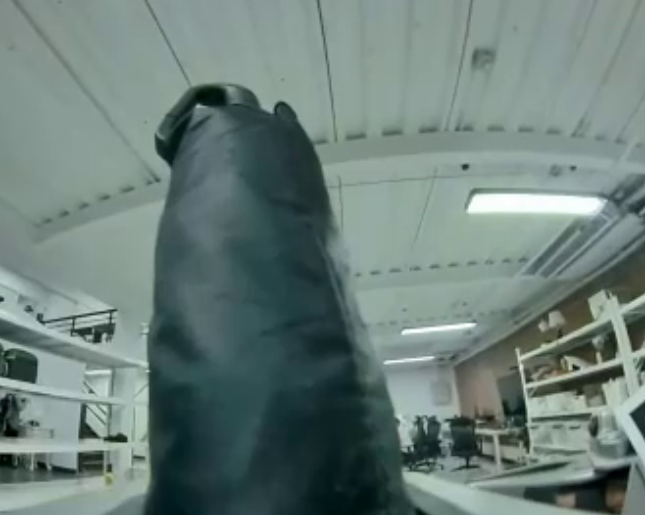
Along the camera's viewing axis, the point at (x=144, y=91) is 1.38 m out.
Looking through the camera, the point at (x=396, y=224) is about 2.71 m away.
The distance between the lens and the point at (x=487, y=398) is 4.74 m.
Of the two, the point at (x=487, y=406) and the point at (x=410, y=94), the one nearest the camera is the point at (x=410, y=94).
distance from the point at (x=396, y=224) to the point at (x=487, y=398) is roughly 4.20 m
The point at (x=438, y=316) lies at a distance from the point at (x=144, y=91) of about 4.60 m.
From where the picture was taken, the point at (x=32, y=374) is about 1.33 m away.
